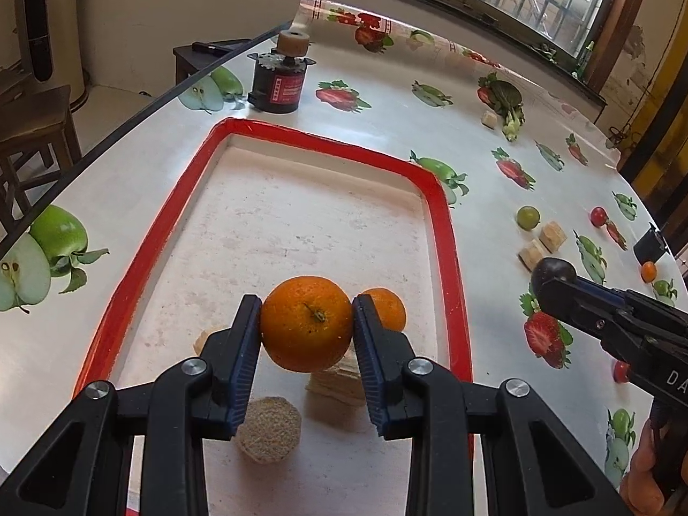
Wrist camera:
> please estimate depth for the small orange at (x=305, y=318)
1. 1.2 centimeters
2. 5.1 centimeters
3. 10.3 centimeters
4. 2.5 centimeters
3
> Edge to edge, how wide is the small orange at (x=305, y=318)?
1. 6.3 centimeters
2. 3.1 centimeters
2
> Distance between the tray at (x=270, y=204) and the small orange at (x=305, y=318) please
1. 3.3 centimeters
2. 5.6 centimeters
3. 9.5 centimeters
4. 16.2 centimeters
4
